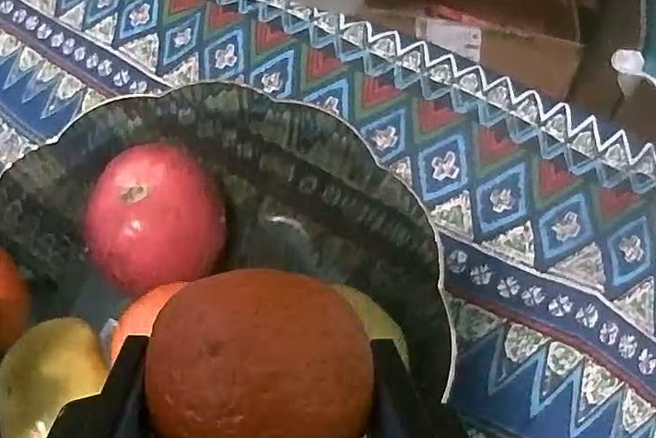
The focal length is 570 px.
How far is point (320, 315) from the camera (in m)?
0.098
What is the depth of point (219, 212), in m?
0.266
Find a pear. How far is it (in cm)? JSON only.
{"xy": [45, 369], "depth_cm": 21.8}
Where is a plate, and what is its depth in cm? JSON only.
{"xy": [403, 207], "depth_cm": 22.9}
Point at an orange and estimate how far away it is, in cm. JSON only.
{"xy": [260, 378], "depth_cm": 9.0}
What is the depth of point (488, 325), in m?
0.239
